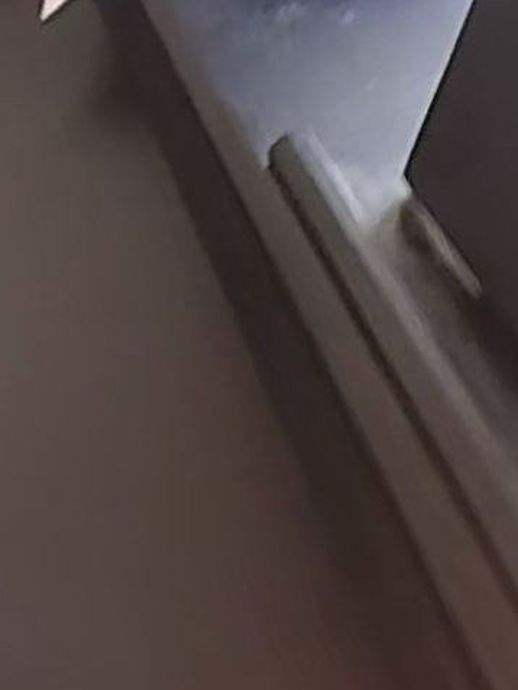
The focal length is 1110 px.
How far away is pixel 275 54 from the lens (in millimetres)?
460

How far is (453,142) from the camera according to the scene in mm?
362

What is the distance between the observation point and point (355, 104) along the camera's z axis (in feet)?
1.40

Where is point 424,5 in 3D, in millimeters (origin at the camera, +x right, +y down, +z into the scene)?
(72, -147, 485)

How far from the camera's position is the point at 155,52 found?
0.51 meters

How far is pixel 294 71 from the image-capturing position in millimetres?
450

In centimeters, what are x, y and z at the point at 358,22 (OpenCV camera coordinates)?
(4.2, -13.8, 47.7)

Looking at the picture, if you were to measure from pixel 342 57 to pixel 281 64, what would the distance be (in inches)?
0.98

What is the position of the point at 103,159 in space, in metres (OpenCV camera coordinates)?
(-0.074, -0.089, 0.535)

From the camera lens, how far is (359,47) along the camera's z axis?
1.515 ft

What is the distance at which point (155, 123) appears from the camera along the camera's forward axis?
1.708ft

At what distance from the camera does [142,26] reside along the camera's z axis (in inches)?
20.50

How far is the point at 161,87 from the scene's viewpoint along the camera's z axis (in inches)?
20.12
